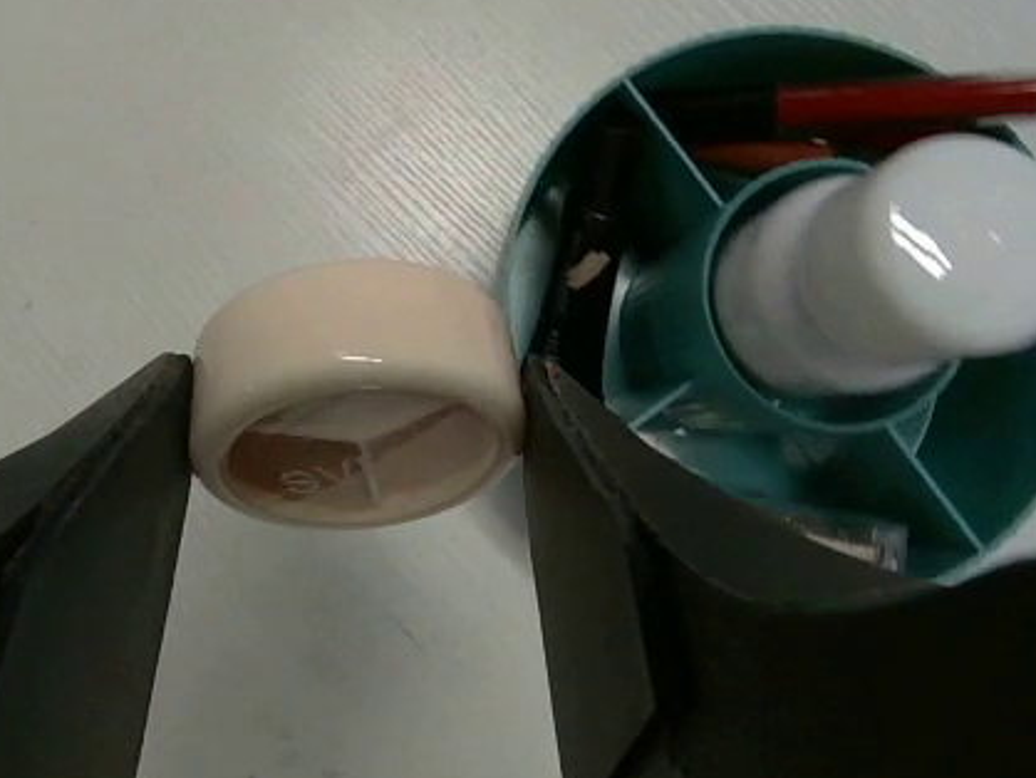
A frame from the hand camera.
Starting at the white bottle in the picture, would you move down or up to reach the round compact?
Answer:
down
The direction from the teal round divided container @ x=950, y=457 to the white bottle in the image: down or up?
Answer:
up
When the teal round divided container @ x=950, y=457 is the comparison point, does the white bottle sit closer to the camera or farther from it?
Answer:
closer
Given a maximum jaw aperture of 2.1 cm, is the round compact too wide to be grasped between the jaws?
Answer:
yes
